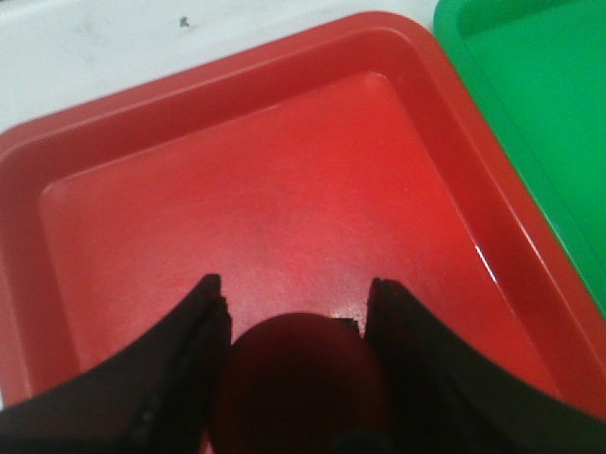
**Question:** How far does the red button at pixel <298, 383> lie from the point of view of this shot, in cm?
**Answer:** 9.5 cm.

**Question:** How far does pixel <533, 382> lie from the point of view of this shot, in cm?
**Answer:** 23.5 cm.

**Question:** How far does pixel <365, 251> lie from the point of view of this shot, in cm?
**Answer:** 25.5 cm.

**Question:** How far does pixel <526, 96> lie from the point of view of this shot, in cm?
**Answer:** 29.2 cm.

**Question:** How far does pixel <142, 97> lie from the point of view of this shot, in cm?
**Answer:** 25.0 cm.

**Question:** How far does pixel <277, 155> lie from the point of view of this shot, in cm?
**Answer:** 27.3 cm.

